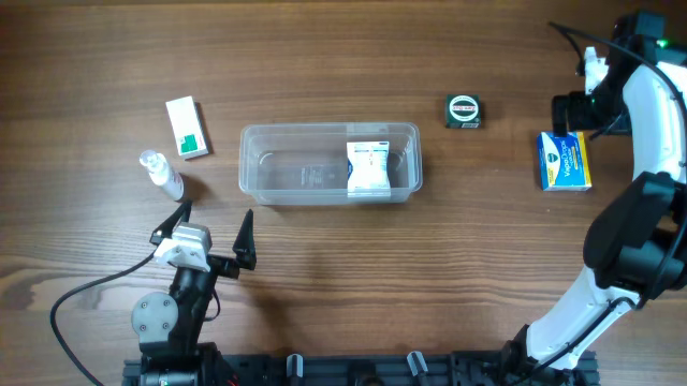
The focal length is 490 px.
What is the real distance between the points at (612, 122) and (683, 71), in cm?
17.6
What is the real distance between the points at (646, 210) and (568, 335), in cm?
21.7
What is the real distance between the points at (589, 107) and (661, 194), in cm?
32.3
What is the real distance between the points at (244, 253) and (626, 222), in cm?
46.5
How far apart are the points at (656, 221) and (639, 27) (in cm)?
32.3
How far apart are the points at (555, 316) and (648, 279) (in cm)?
15.2
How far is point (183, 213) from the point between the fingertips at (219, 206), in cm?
5.8
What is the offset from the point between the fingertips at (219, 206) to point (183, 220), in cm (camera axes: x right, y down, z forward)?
-5.6, 2.1, 0.2
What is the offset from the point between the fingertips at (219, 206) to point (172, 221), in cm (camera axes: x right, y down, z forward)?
-6.0, 2.1, -3.3
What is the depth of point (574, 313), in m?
0.592
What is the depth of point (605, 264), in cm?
51.1
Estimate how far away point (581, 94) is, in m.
0.777
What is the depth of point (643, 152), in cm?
53.3
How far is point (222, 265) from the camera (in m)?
0.676
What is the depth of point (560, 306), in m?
0.632
